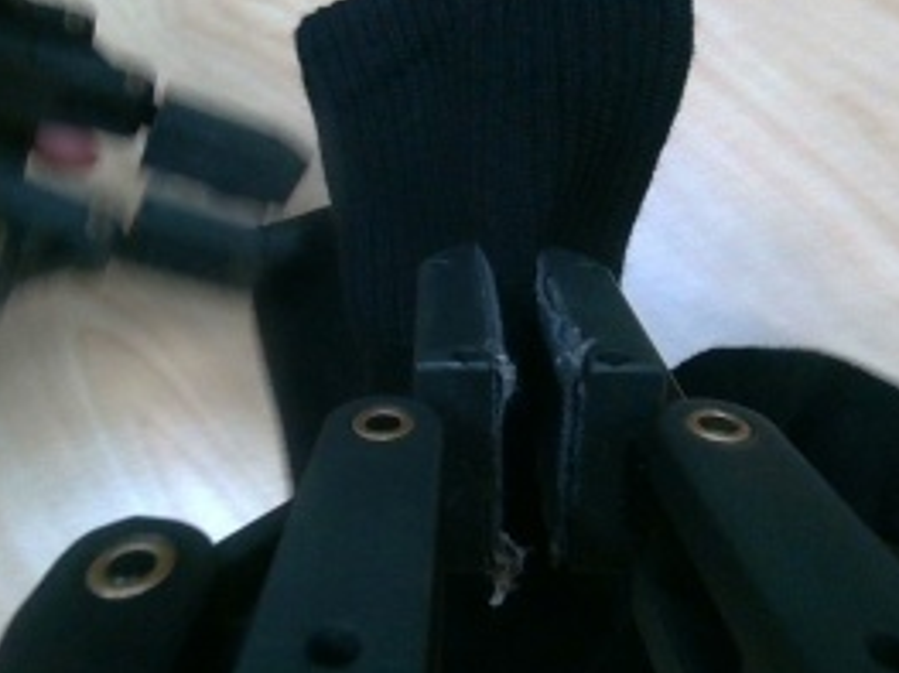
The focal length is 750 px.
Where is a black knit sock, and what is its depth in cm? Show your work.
Location: (497, 66)
Edges: (329, 172), (675, 108)
Size in pixels = √((675 - 329)² + (172 - 108)²) = 352 px
Real size ≈ 5.2 cm
Distance = focal length × real size / size in pixels = 750 × 5.2 / 352 = 11.1 cm
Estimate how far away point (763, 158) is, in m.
0.23
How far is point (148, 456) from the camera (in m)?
0.21
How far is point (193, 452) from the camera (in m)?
0.21
